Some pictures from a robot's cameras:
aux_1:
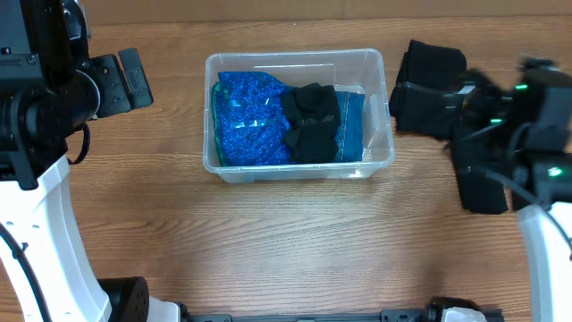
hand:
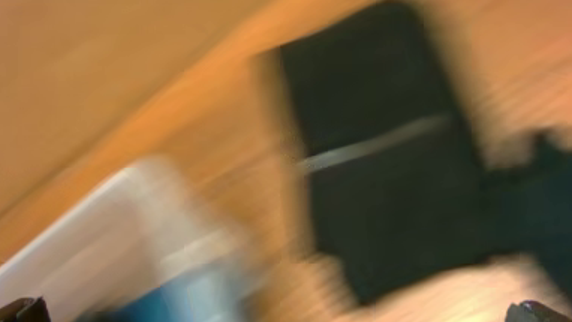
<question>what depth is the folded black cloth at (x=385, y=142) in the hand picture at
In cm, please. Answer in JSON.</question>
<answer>{"value_cm": 37.2}</answer>
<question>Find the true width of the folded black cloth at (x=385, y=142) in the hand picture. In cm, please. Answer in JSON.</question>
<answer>{"value_cm": 12.9}</answer>
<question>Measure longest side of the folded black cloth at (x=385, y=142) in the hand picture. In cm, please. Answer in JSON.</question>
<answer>{"value_cm": 21.9}</answer>
